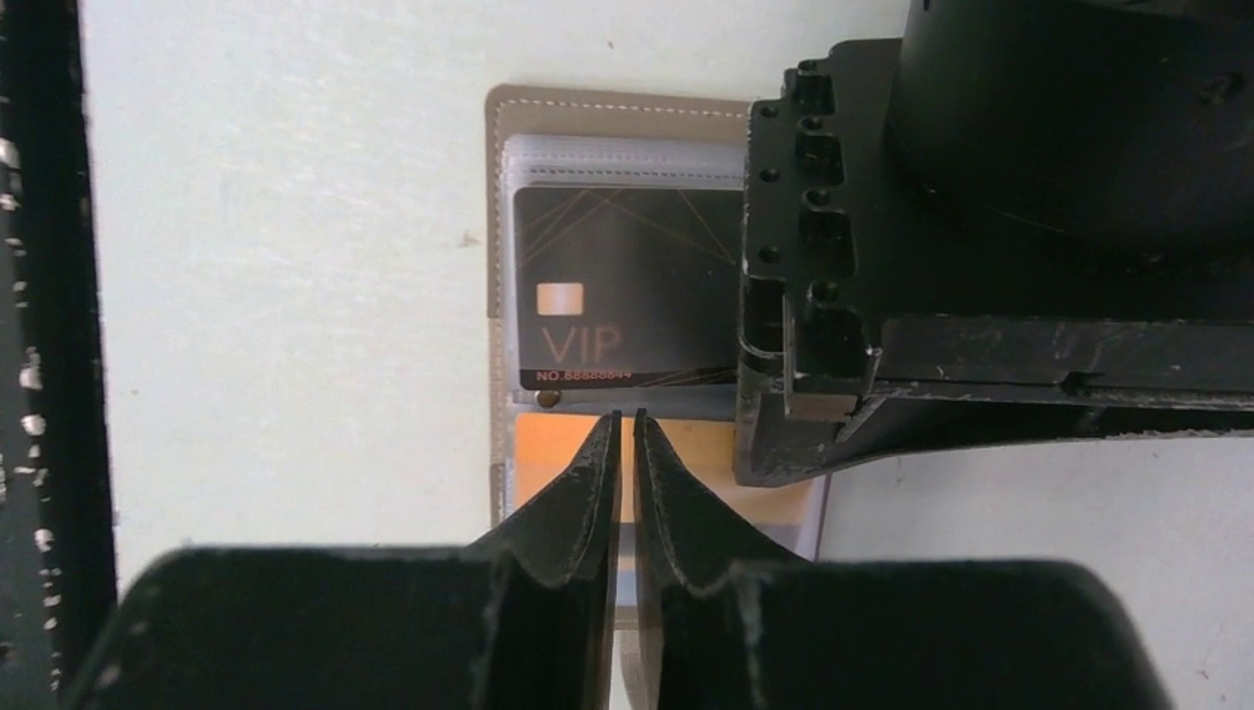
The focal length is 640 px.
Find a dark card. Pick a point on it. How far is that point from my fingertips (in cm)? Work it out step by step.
Where the fingertips would meet: at (625, 427), depth ≈ 14.9 cm
Dark card: at (629, 252), depth ≈ 15.8 cm
Forward = object depth - fingertip depth = 15.8 - 14.9 = 0.9 cm
Right of the fingertips ≈ 0.1 cm
Down from the fingertips ≈ -4.2 cm
Straight-line distance = sqrt(forward^2 + right^2 + down^2) = sqrt(0.9^2 + 0.1^2 + (-4.2)^2) = 4.3 cm
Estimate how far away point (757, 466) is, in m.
0.164
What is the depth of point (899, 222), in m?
0.093
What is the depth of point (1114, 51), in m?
0.066
